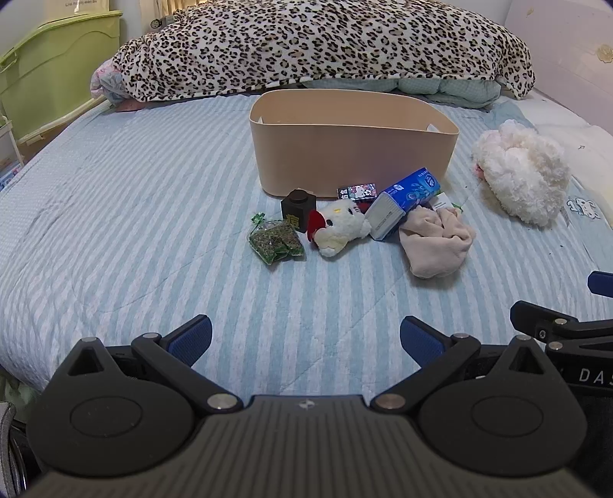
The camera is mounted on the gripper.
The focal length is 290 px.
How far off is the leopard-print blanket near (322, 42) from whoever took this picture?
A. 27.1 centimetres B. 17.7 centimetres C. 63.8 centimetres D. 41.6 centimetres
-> C
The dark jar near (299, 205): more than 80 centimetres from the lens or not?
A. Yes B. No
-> B
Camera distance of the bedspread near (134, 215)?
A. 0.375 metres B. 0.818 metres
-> A
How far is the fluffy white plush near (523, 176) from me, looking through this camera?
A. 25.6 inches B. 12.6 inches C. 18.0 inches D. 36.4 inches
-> B
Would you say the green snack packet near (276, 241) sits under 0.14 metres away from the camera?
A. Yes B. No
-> B
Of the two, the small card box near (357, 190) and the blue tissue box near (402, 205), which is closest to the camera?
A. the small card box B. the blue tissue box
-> B
